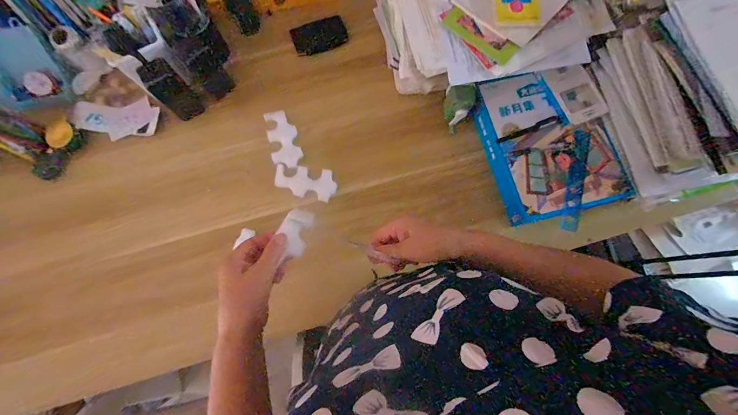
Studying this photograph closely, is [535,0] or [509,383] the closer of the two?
[509,383]

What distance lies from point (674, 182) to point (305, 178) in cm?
70.6

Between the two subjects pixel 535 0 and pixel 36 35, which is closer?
pixel 535 0

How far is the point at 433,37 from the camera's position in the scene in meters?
0.588

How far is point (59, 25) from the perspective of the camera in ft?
2.144

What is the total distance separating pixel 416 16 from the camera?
595 mm

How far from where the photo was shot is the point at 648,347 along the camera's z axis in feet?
0.694

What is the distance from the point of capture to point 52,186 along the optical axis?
662 millimetres

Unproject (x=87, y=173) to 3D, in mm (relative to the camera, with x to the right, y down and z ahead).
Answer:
(-615, -74, 687)

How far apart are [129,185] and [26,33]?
359mm

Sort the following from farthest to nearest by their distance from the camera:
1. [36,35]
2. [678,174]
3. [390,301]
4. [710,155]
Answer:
1. [36,35]
2. [678,174]
3. [710,155]
4. [390,301]

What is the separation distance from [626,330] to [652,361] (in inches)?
1.12

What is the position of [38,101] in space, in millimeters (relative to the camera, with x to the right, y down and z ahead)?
(-718, -229, 684)

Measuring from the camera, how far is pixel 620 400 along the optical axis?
0.188 metres

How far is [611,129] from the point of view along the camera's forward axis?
0.637 meters

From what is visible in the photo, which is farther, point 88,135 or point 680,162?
point 88,135

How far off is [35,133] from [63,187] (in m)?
0.116

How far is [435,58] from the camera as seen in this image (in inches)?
22.83

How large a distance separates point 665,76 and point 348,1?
64.1 centimetres

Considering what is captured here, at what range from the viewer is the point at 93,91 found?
713 millimetres

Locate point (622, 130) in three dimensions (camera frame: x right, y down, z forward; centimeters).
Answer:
(49.8, -15.2, 62.0)

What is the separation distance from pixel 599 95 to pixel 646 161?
0.158 metres

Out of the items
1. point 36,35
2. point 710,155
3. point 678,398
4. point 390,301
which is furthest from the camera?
point 36,35
